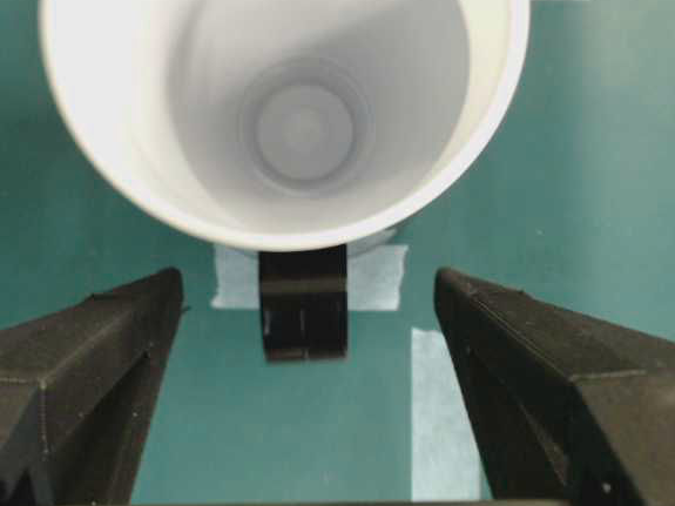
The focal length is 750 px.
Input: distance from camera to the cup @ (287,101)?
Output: 207 millimeters
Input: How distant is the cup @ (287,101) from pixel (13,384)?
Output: 138 millimeters
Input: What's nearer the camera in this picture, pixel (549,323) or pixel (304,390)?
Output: Pixel (549,323)
